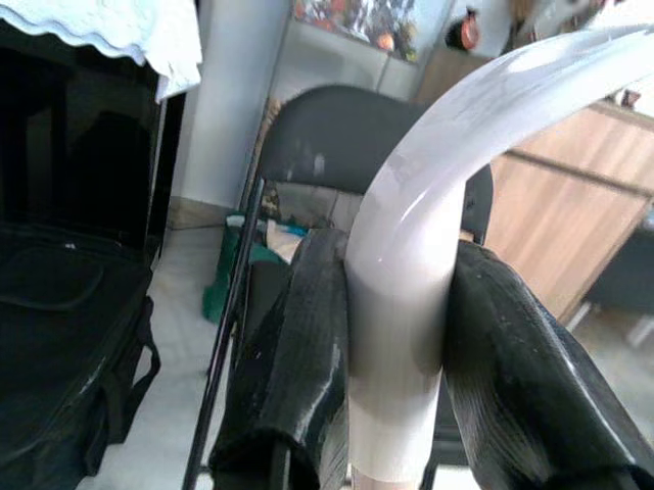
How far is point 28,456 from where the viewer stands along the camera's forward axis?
1.808ft

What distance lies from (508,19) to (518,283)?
1.530 m

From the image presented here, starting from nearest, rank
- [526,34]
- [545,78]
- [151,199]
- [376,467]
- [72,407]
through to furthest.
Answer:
1. [545,78]
2. [376,467]
3. [72,407]
4. [151,199]
5. [526,34]

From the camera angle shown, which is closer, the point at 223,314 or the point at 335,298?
the point at 335,298

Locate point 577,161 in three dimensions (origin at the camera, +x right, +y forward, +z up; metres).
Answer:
(0.618, 1.021, 0.194)

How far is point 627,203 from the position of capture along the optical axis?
1.115 metres

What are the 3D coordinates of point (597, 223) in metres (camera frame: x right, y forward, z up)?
(0.740, 1.134, 0.046)

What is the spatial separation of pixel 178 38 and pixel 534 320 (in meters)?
0.763

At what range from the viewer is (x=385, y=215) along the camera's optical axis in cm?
6.8

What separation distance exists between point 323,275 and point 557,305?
55.81 inches

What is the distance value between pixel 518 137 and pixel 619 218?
1.329 meters

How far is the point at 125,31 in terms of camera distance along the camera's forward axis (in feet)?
2.184

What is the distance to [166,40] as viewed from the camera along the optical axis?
666 mm

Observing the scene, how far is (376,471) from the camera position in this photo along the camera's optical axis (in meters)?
0.098

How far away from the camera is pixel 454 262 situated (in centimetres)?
7.5

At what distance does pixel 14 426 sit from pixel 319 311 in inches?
26.77

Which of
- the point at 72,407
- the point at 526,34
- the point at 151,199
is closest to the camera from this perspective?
the point at 72,407

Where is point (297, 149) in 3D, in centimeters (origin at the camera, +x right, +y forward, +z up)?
(-5.0, 65.8, 14.4)

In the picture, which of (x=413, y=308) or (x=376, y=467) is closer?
(x=413, y=308)

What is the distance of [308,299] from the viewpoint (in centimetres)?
6.5

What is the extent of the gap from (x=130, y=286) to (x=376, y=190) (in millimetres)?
875

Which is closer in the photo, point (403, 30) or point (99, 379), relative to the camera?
point (99, 379)

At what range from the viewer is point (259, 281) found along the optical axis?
714 mm
